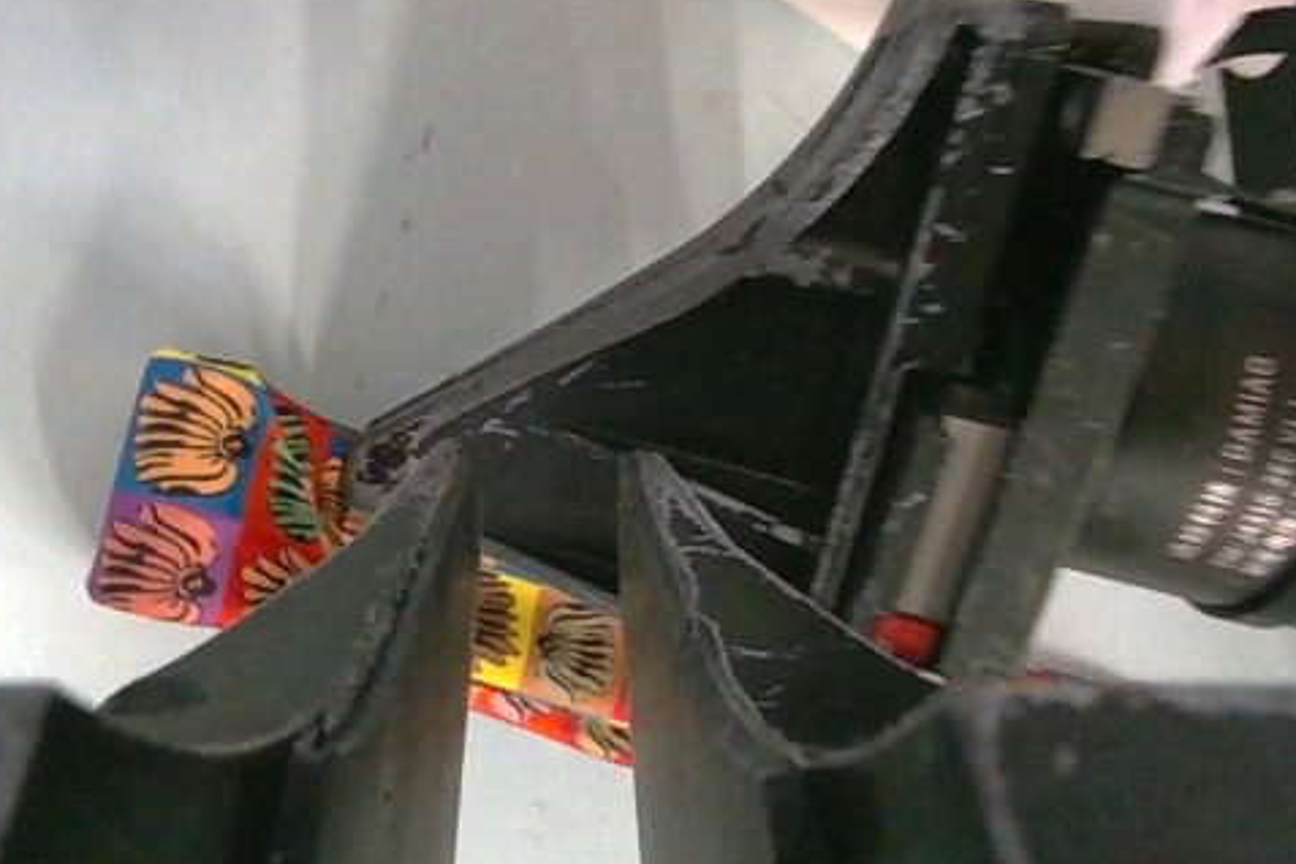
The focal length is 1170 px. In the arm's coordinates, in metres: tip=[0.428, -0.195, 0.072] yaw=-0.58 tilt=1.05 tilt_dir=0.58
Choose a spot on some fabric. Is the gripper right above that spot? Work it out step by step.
Fabric: at (232, 512)
Going straight down, the gripper lands at: (323, 443)
Offset right in the picture ~ -0.027 m
Offset up in the picture ~ -0.008 m
Picture right, in the arm's axes = (cos(yaw), sin(yaw)) = (cos(-0.58), sin(-0.58)) = (0.836, -0.548)
Picture up, in the arm's axes = (-sin(yaw), cos(yaw)) = (0.548, 0.836)
Move = offset right * picture right + offset up * picture up = -0.027 * (0.836, -0.548) + (-0.008) * (0.548, 0.836) = (-0.027, 0.008) m
Goal = tip + move = (0.428, -0.195) + (-0.027, 0.008) = (0.401, -0.187) m
Distance to move = sqrt((-0.027)**2 + 0.008**2) = 0.028 m
Lined up (within 0.02 m)? 0.028 >= 0.02, so no
